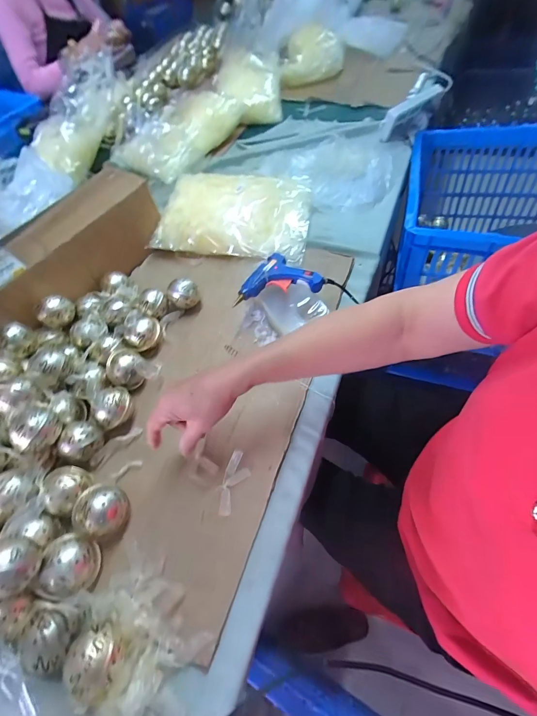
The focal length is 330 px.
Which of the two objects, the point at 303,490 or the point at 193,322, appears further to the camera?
the point at 193,322

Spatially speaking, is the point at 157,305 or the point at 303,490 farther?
the point at 157,305

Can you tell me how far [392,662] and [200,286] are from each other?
106.6 cm

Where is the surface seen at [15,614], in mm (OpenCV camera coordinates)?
(-259, 263, 340)

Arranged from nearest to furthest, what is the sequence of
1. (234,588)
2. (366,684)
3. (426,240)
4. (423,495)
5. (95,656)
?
(95,656) → (234,588) → (423,495) → (426,240) → (366,684)

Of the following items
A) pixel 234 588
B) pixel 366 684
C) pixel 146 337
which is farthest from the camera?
pixel 366 684

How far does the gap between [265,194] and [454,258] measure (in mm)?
377

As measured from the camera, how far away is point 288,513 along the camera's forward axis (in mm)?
404

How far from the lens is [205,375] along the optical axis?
1.217 feet

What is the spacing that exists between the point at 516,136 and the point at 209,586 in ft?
3.665

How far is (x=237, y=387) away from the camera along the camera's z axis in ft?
1.183

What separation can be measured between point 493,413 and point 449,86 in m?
1.268

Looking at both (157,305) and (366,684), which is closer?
(157,305)

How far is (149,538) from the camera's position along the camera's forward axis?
396 mm

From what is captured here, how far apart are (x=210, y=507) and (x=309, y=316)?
0.982ft

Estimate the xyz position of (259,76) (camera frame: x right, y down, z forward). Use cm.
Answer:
(-2.5, -74.9, 88.4)

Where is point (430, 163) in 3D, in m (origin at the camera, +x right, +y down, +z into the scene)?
(0.438, -0.528, 0.899)

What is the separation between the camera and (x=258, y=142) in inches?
35.77

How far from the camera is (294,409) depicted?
0.469 metres

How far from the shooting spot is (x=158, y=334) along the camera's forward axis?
546 mm

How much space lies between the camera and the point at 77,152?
866 mm

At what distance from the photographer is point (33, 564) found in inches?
13.14

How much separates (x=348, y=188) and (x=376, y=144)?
9.16 inches
